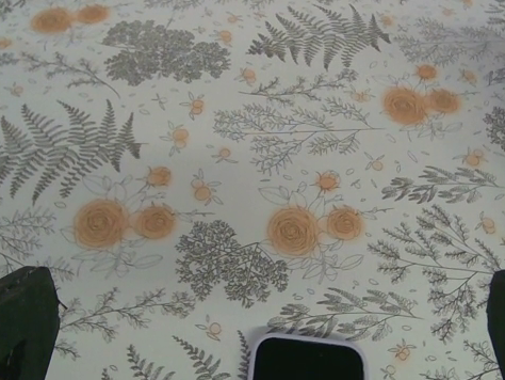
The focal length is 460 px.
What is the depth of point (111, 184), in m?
0.367
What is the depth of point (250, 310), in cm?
31.9
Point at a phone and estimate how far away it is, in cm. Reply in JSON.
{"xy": [290, 358], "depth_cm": 29.3}
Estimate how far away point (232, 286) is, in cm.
32.8
